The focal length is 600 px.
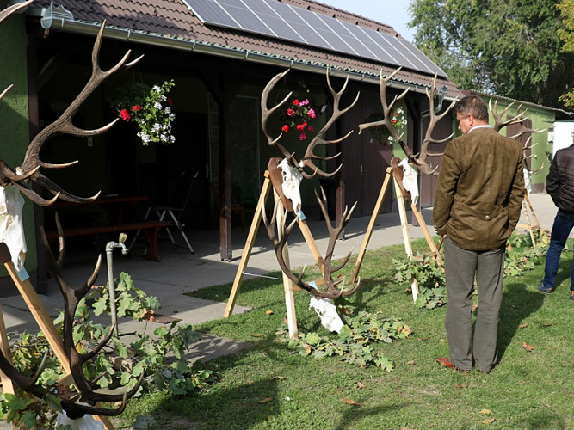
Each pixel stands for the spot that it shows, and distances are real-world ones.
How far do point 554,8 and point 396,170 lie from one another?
32024 mm

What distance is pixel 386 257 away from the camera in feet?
32.3

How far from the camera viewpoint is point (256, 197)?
14779mm

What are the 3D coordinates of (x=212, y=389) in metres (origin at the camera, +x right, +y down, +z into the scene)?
(-0.54, 1.28, 4.43)

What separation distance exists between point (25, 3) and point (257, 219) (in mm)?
3747

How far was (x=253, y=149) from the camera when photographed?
1464 cm

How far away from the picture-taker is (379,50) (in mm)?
15752

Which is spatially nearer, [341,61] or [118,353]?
[118,353]

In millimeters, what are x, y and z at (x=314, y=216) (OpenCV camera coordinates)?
(723, 34, 15720)

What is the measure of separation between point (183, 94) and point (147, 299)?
8.91 meters

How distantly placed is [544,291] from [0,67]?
23.1ft

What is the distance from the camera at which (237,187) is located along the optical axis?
1393 centimetres

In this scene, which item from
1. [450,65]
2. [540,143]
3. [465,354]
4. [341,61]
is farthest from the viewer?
[450,65]

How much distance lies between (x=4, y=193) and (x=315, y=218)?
12.7m

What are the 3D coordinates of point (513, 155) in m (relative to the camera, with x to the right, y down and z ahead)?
(1.78, -0.47, 4.68)

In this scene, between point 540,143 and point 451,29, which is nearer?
point 540,143

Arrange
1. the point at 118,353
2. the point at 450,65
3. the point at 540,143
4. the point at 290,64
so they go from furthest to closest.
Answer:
the point at 450,65
the point at 540,143
the point at 290,64
the point at 118,353

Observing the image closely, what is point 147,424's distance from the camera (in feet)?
11.2

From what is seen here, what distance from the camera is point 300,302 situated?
6.85 m

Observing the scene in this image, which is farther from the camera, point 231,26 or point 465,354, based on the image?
point 231,26

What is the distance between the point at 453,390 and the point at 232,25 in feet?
27.9

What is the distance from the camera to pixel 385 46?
1655 centimetres

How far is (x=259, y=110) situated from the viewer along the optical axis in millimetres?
14424
